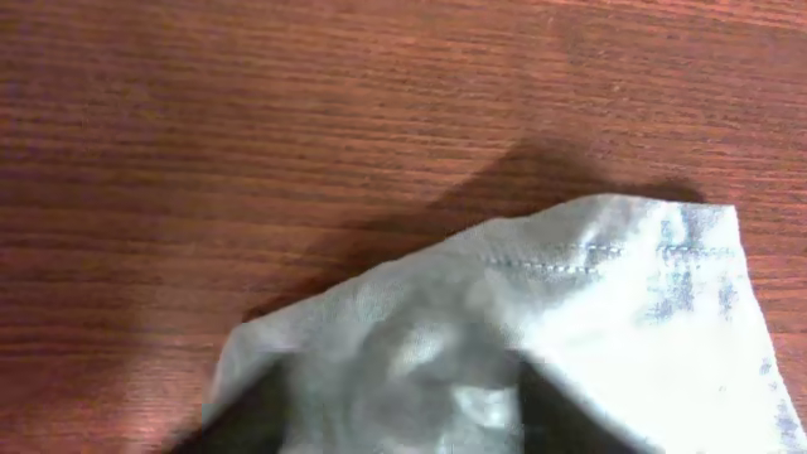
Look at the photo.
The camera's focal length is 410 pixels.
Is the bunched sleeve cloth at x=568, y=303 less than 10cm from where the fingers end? Yes.
